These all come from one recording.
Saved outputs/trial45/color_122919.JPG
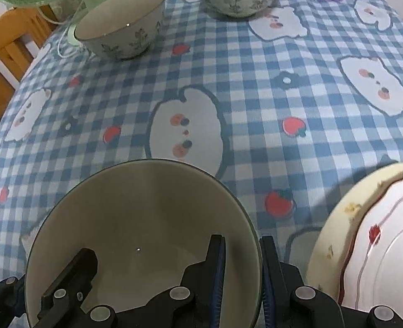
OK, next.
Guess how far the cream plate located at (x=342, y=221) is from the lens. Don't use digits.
One hundred forty millimetres.

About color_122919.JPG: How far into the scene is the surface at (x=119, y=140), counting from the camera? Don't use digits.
Two hundred fifty-seven millimetres.

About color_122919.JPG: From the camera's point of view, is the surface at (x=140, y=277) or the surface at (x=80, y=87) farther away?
The surface at (x=80, y=87).

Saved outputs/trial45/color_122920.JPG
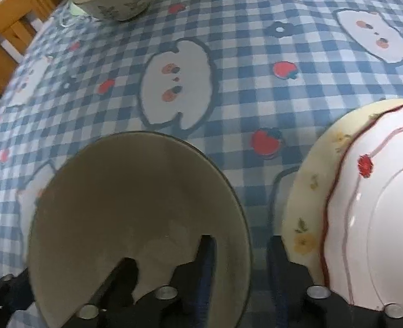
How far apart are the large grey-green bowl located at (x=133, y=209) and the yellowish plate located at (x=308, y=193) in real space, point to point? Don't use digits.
One hundred millimetres.

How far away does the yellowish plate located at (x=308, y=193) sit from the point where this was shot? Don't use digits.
One hundred twenty-seven millimetres.

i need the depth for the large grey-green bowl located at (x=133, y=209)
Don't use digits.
One hundred forty-eight millimetres.

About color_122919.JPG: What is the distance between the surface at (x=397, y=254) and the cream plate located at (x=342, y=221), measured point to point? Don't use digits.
Fifty-five millimetres.

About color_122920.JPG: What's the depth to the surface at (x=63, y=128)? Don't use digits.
Two hundred fifty-five millimetres.

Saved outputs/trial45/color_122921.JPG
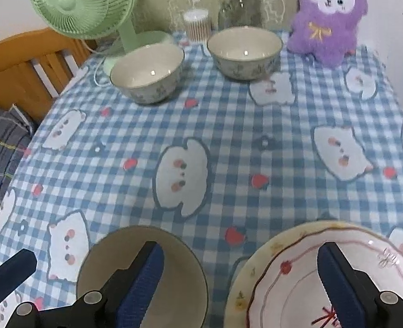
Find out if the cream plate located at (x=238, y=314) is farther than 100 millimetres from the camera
Yep.

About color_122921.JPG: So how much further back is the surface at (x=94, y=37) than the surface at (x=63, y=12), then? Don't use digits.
Eighty-eight millimetres.

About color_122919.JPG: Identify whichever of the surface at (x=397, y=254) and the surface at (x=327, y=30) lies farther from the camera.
The surface at (x=327, y=30).

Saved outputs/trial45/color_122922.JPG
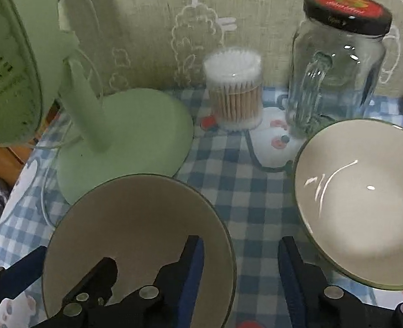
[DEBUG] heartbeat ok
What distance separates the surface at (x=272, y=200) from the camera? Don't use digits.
Two hundred twelve millimetres.

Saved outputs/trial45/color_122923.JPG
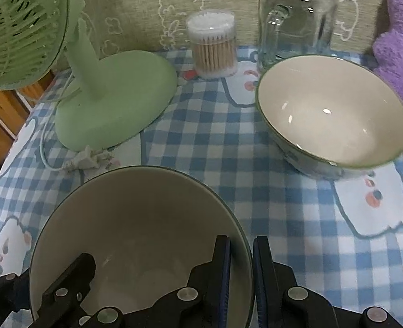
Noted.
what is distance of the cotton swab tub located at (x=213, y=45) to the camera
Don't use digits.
Two hundred sixty-two millimetres.

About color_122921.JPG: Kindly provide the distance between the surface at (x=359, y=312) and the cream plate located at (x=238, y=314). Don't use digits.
One hundred sixty-six millimetres.

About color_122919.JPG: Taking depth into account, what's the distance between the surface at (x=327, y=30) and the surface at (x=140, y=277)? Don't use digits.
Three hundred sixty-six millimetres.

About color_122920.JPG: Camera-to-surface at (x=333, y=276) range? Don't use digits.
One hundred one millimetres.

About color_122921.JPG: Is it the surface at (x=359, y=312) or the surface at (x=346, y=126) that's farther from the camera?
The surface at (x=346, y=126).

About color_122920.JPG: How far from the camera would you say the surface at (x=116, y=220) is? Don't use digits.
One hundred fifty millimetres.

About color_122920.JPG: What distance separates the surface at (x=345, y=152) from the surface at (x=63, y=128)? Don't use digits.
Two hundred sixty-nine millimetres.

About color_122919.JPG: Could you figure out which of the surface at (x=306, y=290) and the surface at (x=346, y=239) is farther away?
The surface at (x=346, y=239).

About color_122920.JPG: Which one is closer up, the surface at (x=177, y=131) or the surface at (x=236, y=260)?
The surface at (x=236, y=260).

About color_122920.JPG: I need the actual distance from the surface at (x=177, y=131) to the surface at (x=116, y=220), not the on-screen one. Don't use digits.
Ninety-four millimetres.

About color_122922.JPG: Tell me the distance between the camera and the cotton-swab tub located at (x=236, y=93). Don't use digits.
Two hundred twenty-six millimetres.

